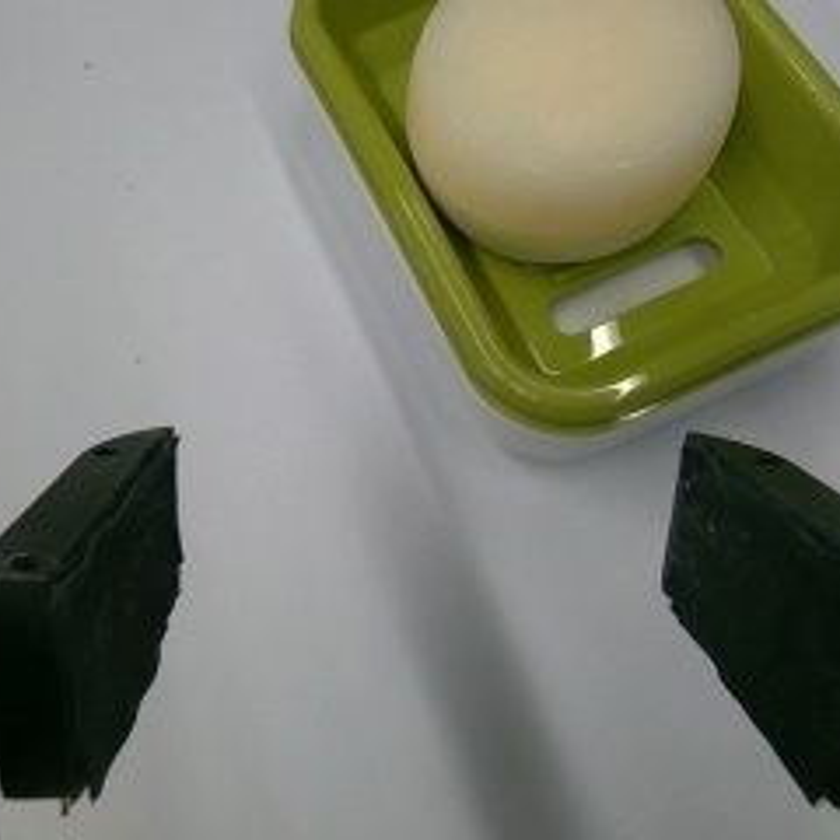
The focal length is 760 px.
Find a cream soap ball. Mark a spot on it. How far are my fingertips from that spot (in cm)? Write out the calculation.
Where the fingertips would meet: pixel (408, 478), depth ≈ 11.2 cm
Cream soap ball: pixel (575, 92), depth ≈ 14.2 cm
Forward = object depth - fingertip depth = 14.2 - 11.2 = 3.0 cm
Right of the fingertips ≈ 3.4 cm
Down from the fingertips ≈ -7.0 cm
Distance = √(forward² + right² + down²) = √(3.0² + 3.4² + (-7.0)²) = 8.3 cm
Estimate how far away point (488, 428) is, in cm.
17.4
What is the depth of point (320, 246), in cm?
19.3
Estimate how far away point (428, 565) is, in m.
0.166
